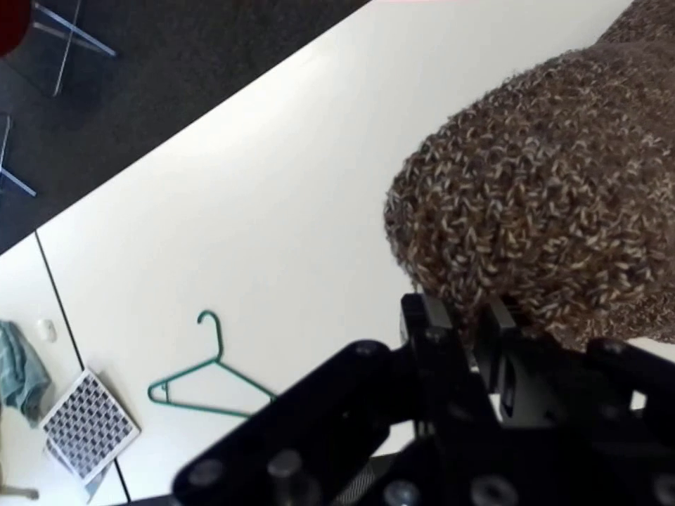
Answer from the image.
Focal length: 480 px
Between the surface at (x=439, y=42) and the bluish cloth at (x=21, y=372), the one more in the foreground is the surface at (x=439, y=42).
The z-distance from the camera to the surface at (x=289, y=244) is 36.2 in.
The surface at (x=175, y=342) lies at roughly 43.1 in from the camera.
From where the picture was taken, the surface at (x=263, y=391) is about 39.1 in away.
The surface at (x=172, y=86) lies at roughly 81.9 in from the camera.
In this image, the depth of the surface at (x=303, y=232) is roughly 35.5 in.
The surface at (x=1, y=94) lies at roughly 103.5 in from the camera.
